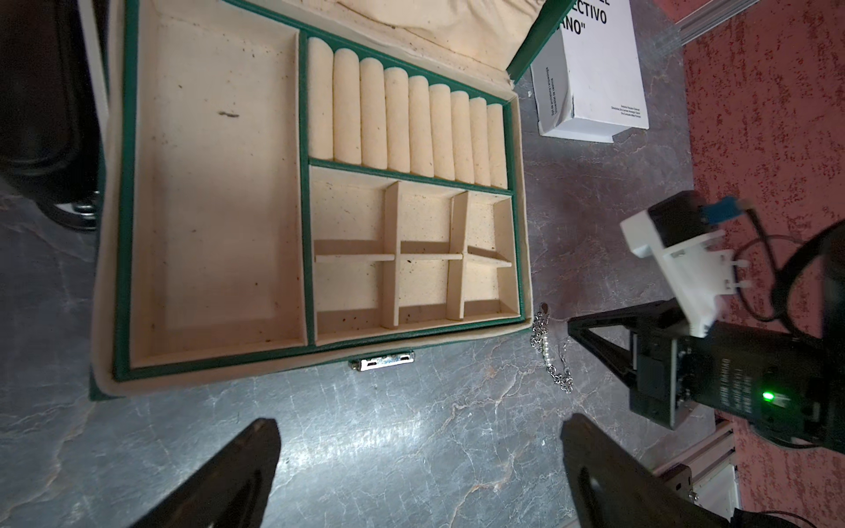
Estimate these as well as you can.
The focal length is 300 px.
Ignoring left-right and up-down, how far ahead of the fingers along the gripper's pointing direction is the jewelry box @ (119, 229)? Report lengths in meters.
0.040 m
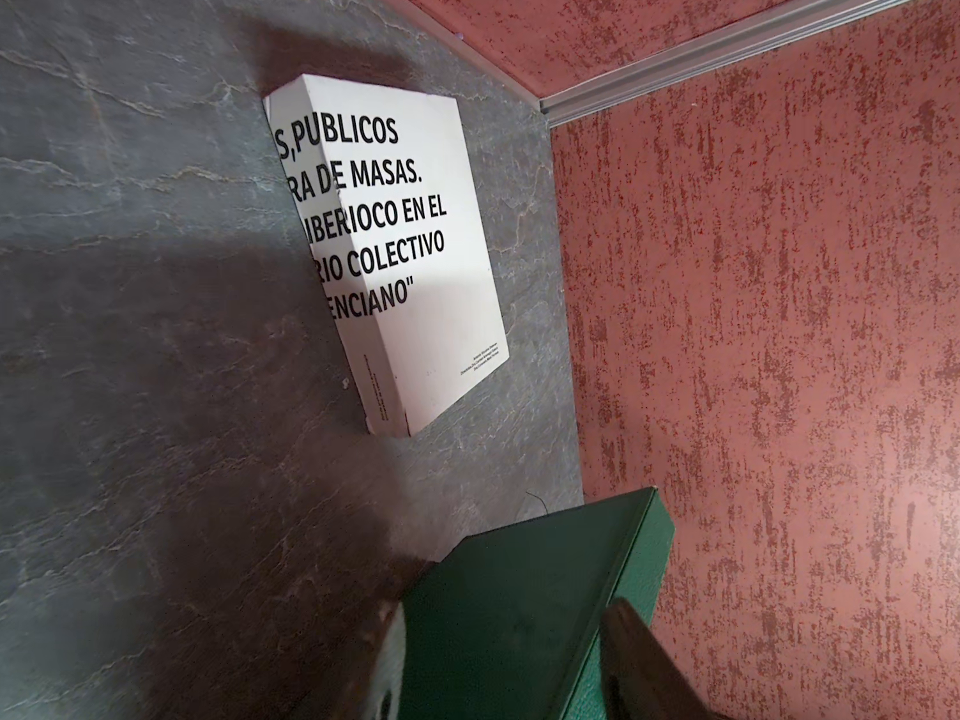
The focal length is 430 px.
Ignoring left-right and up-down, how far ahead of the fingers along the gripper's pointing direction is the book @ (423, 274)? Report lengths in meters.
0.263 m
